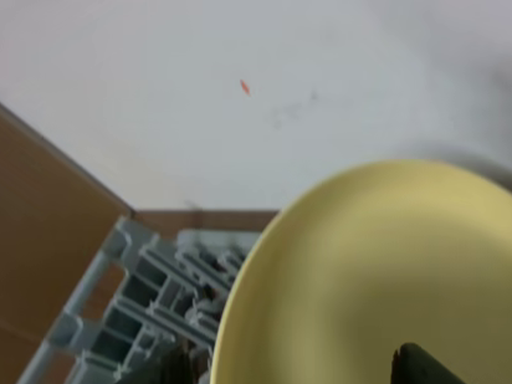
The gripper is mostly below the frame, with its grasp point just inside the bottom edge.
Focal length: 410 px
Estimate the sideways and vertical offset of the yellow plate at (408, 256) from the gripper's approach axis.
6.6 cm to the right; 3.8 cm down.

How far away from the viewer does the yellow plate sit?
21.6 cm.

